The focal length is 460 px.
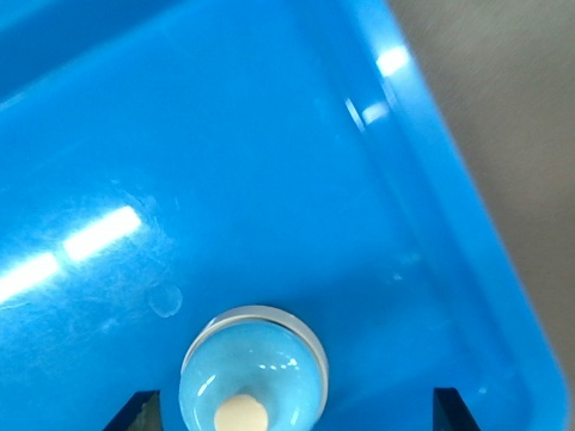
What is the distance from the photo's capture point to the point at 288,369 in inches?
7.24

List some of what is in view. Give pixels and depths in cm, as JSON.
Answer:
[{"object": "bell", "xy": [254, 387], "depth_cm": 17.9}, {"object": "blue tray", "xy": [50, 121], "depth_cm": 21.1}]

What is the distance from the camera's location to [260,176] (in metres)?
0.206

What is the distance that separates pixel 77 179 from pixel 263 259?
89 millimetres

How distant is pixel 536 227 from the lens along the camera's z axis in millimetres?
199

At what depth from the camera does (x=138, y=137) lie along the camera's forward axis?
208 millimetres

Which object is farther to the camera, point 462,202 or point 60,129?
point 60,129

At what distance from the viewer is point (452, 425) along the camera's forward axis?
0.119 meters

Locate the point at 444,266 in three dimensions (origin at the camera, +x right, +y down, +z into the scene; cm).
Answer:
(6.7, 2.2, 19.1)

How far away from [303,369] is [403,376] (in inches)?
2.15

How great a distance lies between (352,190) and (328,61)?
0.055m

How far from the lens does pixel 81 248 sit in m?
0.216

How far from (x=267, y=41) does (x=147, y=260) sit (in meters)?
0.110

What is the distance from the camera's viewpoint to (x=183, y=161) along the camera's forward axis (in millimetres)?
208

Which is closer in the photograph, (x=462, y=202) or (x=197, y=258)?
(x=462, y=202)

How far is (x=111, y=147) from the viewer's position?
0.210 meters

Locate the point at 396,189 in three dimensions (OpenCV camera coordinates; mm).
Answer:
(47, -11, 197)

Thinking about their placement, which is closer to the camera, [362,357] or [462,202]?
[462,202]
